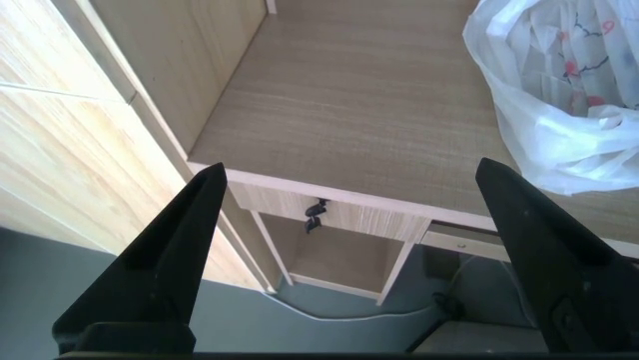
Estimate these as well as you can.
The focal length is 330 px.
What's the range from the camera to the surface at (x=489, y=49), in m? The surface at (x=489, y=49) sits about 0.474 metres away.
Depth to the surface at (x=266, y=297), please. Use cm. Its depth is about 106.3 centimetres.
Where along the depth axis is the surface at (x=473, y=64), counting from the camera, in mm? Estimated at 500 millimetres.
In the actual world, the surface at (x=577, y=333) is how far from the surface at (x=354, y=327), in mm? That's roughly 999 millimetres.
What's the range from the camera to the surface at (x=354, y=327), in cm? I'd say 99.8 centimetres.
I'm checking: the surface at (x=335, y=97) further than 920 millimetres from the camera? no
